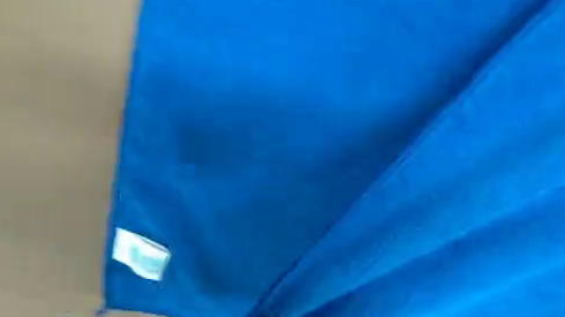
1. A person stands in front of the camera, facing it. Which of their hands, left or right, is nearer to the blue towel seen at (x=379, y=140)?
left
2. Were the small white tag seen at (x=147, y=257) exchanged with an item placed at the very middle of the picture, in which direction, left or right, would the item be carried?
left
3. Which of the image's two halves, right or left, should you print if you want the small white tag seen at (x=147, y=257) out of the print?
right
